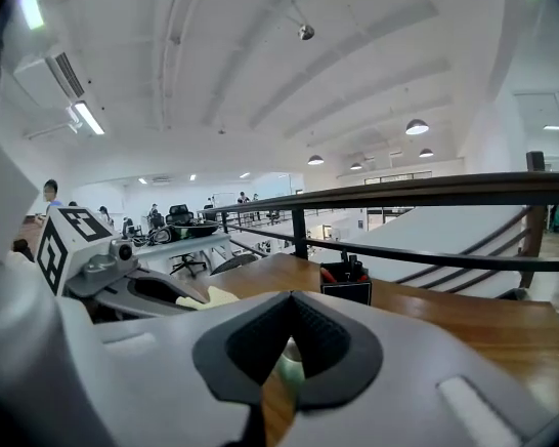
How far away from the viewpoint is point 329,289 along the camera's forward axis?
0.804ft

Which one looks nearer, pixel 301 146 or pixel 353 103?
pixel 353 103

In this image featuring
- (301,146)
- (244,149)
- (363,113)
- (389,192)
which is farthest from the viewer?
(301,146)

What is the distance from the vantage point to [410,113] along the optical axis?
2961 millimetres

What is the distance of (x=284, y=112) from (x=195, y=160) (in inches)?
115.26

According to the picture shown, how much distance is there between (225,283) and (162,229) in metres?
1.15

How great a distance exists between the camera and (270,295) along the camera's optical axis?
0.330ft

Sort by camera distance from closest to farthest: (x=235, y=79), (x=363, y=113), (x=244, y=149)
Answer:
(x=235, y=79) < (x=363, y=113) < (x=244, y=149)

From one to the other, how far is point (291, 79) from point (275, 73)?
15.29 inches

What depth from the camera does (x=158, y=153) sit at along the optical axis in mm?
3472

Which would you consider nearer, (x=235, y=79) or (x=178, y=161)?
(x=235, y=79)

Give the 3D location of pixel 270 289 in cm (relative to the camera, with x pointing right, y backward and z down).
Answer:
(-2.9, -47.7, 21.1)

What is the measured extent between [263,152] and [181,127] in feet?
8.70

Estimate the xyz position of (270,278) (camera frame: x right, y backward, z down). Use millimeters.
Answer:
(-33, -555, 201)

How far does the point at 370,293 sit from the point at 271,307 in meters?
0.23

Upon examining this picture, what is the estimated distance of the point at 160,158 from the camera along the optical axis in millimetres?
3546

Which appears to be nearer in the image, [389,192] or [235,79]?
[389,192]

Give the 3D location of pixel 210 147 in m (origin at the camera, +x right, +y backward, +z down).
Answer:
(-2.111, -4.171, -2.267)

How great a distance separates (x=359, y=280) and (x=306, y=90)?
424.8cm

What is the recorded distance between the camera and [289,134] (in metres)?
4.69

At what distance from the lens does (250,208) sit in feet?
3.94

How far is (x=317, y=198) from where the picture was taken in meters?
0.64

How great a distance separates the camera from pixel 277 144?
5036 millimetres
